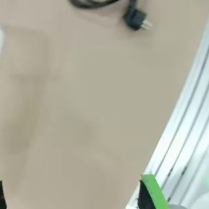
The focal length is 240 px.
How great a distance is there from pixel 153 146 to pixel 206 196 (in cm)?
23.6

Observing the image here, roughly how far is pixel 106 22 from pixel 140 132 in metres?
0.212

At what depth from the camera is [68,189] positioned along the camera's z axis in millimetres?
417

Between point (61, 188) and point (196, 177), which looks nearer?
point (61, 188)

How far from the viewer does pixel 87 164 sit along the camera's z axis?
0.419m

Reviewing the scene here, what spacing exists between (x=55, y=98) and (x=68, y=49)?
0.313 feet

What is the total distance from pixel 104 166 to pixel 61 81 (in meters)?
0.171

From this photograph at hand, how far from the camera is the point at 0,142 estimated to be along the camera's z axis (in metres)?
0.437

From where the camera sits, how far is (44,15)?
17.96 inches

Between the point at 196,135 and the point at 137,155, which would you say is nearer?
the point at 137,155

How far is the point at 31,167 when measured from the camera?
42.7cm

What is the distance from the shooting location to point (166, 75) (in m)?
0.422

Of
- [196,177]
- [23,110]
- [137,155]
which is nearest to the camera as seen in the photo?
[137,155]

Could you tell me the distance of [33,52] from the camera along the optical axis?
45.0 centimetres

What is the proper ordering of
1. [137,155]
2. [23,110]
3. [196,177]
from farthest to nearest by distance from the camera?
1. [196,177]
2. [23,110]
3. [137,155]

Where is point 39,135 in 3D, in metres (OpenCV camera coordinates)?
(-0.119, 0.058, 0.432)

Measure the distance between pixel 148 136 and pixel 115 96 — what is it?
90 millimetres

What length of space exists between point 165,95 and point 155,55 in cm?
7.3

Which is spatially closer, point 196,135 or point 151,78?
point 151,78

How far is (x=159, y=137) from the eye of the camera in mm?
413

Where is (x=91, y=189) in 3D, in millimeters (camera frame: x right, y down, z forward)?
(-22, 151, 414)

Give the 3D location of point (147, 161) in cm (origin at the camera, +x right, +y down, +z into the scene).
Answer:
(7.6, 9.7, 41.1)

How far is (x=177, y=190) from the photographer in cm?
54.1
